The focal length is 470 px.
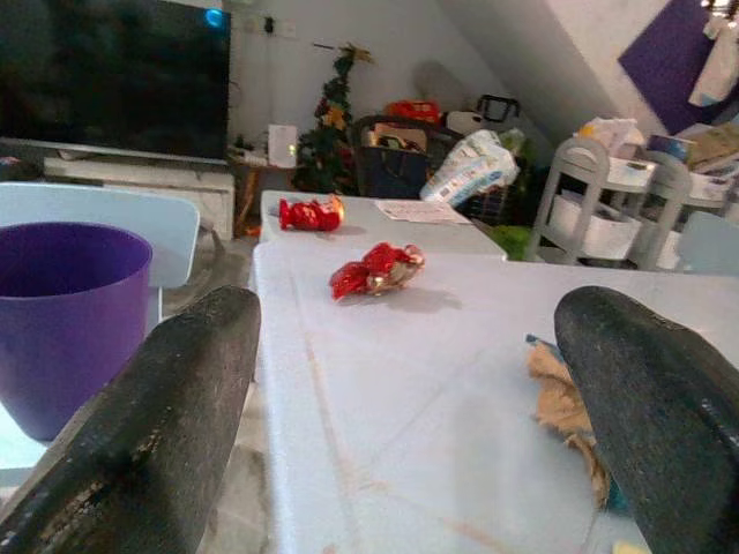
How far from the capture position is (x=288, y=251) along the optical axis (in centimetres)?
48.3

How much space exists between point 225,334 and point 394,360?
266 millimetres

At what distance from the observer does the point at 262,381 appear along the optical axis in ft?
0.966

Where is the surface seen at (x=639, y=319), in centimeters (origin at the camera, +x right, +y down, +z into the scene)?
(4.7, 0.8, 8.1)

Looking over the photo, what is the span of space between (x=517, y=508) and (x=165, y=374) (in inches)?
9.04

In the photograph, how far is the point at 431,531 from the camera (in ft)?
0.714

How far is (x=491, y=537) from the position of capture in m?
0.220

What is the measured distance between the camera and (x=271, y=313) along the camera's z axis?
368 millimetres

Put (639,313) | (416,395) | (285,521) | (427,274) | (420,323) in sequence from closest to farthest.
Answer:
1. (639,313)
2. (285,521)
3. (416,395)
4. (420,323)
5. (427,274)

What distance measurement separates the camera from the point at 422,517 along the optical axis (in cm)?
22.4

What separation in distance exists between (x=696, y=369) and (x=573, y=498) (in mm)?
223

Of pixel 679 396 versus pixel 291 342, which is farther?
pixel 291 342

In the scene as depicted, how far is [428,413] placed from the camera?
291 millimetres

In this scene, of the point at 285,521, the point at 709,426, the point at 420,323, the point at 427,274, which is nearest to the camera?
the point at 709,426

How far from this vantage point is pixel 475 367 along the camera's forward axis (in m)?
0.344

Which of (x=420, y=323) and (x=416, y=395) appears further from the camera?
(x=420, y=323)

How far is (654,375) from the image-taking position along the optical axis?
70 millimetres

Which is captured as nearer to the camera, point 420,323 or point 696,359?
point 696,359

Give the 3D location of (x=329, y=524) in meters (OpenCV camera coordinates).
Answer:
(-0.018, 0.116, 0.213)

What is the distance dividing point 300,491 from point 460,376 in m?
0.146

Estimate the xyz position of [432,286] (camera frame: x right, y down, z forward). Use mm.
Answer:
(63, 16, 462)

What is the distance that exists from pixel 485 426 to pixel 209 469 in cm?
24.6

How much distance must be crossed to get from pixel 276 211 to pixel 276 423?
115.4 centimetres
